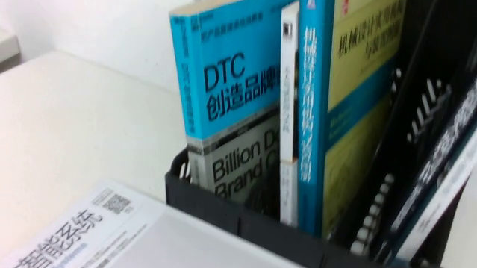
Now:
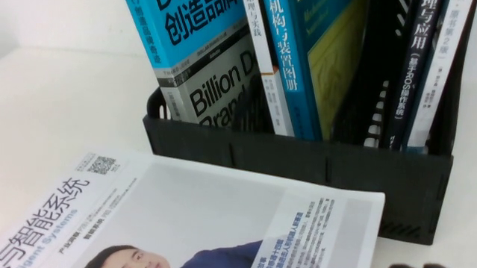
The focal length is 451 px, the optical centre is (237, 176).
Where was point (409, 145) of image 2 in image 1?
[397, 256]
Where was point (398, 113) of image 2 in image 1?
[393, 226]
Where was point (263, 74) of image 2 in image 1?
[282, 161]
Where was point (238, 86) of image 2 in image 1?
[256, 159]
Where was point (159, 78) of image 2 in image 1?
[189, 144]
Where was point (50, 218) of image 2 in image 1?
[60, 247]
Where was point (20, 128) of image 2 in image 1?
[44, 141]
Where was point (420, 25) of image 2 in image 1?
[430, 162]
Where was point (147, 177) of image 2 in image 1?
[157, 226]
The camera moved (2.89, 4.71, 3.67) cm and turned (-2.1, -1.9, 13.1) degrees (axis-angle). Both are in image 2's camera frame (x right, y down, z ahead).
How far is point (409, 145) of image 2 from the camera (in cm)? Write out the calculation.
In image 1: (397, 256)
Lens distortion: small
Corrected for the turn = (397, 256) rotated by (2.1, 1.9, -13.1) degrees = (425, 200)
Disparity in y = 200 - 145 = 55 px
Pixels from centre = 200 - 176 = 24 px
Depth = (focal length * move down - pixels from centre * move ahead) / disparity = (451 * 4.71 - 24 * 3.67) / 55 = (2124.21 - 88.08) / 55 = 2036.13 / 55 = 37.0 cm
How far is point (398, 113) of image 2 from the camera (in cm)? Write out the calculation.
In image 1: (393, 226)
Lens distortion: small
Corrected for the turn = (393, 226) rotated by (2.1, 1.9, -13.1) degrees = (415, 171)
Disparity in y = 171 - 113 = 58 px
Pixels from centre = 171 - 176 = -5 px
Depth = (focal length * move down - pixels from centre * move ahead) / disparity = (451 * 4.71 - (-5) * 3.67) / 58 = (2124.21 - (-18.35)) / 58 = 2142.56 / 58 = 36.9 cm
